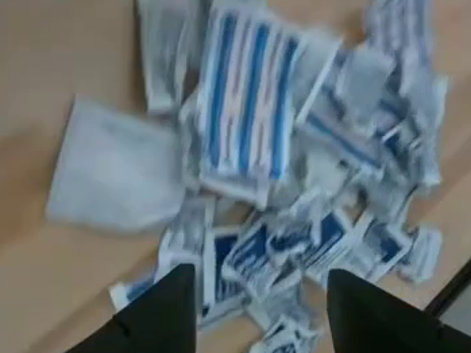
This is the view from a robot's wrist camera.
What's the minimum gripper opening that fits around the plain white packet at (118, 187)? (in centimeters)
It's about 6.3 cm across.
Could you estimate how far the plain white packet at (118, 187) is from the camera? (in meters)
0.216 m or so.
